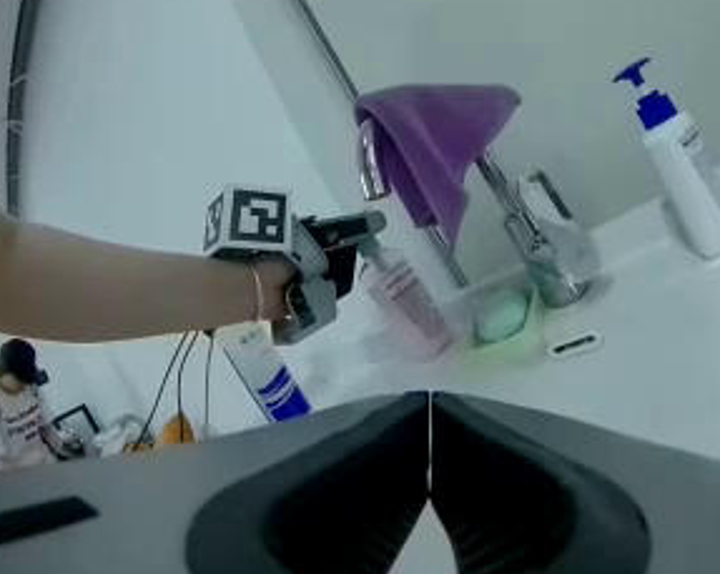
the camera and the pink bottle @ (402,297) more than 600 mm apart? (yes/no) No.
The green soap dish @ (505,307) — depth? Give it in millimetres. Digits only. 359
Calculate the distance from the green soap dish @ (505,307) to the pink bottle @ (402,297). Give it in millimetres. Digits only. 114
